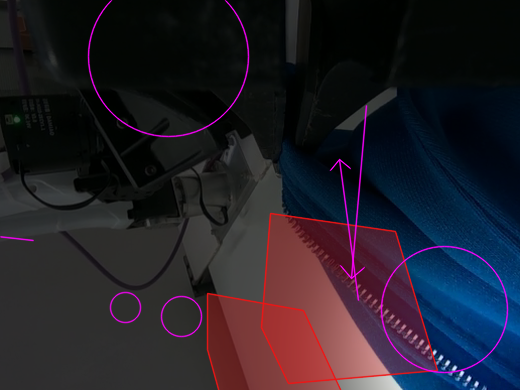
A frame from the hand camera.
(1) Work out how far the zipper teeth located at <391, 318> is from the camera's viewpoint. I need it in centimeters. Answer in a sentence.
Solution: I'd estimate 12.4 cm.
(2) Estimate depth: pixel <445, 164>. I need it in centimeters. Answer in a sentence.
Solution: The camera is 10.9 cm from pixel <445, 164>.
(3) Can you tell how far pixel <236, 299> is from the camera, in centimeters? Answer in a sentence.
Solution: Its depth is about 69.0 cm.
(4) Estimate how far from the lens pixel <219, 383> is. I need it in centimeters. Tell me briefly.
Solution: 75.5 cm, roughly.
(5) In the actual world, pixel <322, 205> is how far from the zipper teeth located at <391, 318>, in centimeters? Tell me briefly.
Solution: approx 4.2 cm
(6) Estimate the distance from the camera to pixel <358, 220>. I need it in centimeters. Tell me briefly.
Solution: About 12.1 cm from the camera.
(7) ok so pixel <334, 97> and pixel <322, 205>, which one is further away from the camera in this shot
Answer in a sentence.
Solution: The more distant is pixel <322, 205>.
